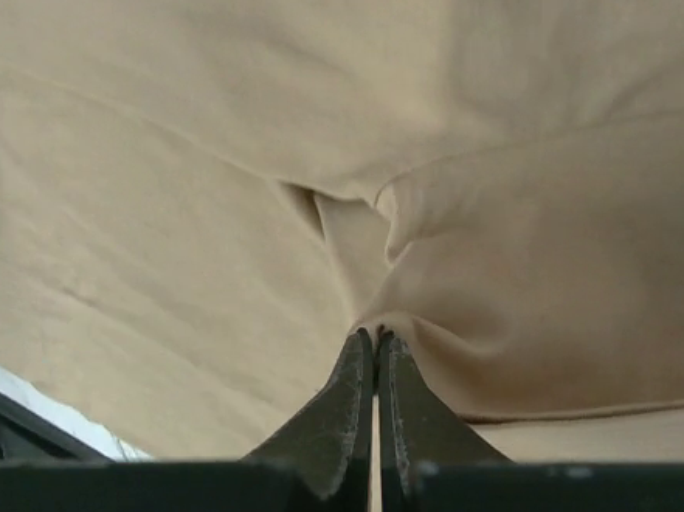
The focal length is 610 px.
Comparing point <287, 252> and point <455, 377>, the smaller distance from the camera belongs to point <455, 377>.
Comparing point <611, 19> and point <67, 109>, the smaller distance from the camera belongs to point <611, 19>.
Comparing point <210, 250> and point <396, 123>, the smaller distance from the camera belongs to point <396, 123>.
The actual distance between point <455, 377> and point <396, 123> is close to 8.2 centimeters.
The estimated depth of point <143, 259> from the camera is 31.2 centimeters.
